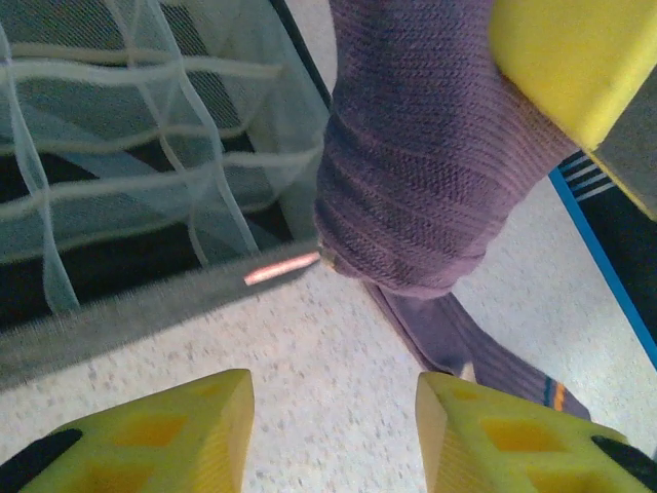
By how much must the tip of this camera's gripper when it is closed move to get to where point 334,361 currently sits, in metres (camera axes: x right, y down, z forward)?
(0.003, 0.054, 0.214)

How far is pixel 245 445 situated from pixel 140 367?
0.592 feet

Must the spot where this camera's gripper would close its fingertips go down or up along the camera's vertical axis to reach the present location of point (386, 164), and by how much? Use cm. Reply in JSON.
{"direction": "up", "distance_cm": 5.4}

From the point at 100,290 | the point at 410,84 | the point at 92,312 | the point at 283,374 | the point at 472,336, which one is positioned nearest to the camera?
the point at 410,84

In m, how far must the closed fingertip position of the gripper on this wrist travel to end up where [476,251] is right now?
0.053

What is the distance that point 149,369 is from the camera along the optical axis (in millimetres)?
240

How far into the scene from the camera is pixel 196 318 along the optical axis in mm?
265

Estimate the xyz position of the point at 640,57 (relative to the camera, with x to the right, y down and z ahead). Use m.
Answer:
(0.054, -0.033, 0.069)

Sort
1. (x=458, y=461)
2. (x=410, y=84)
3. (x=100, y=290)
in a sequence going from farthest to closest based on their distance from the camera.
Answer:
(x=100, y=290) > (x=410, y=84) > (x=458, y=461)

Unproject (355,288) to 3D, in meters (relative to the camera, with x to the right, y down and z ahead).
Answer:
(0.023, 0.036, 0.343)

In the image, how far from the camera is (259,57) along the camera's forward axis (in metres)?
0.275

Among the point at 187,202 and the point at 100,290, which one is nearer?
the point at 100,290

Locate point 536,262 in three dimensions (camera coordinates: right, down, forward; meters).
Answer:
(0.267, 0.021, 0.510)

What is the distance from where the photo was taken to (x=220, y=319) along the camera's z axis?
27.4 centimetres

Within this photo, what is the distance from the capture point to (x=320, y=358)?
30.2 centimetres

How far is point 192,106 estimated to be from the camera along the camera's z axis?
235 millimetres

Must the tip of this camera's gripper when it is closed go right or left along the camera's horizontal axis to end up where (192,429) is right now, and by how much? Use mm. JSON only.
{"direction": "left", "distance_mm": 23}

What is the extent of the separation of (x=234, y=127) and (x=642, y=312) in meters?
0.683

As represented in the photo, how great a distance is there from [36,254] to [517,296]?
1.495 feet

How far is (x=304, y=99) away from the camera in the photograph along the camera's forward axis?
25.9 centimetres

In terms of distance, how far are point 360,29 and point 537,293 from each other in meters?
0.477

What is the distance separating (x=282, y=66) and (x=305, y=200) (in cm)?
9.1

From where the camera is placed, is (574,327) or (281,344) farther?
(574,327)

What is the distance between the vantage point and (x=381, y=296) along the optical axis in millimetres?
345

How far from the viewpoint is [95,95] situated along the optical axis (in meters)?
0.245

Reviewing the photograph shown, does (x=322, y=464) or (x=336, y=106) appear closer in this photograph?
(x=336, y=106)

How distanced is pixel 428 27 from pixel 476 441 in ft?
0.263
